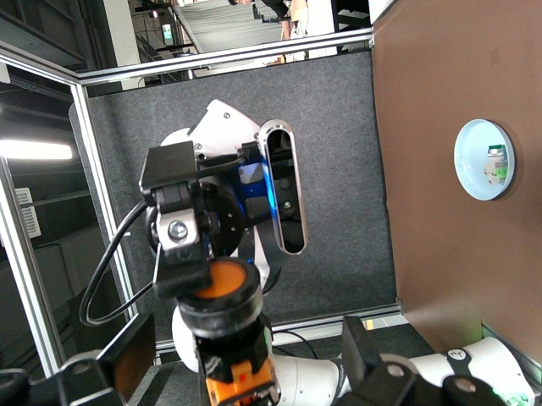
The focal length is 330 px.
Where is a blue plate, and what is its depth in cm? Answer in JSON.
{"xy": [483, 159], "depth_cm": 72.1}
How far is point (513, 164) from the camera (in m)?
0.650
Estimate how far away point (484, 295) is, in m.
0.832
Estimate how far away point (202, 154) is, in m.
0.266
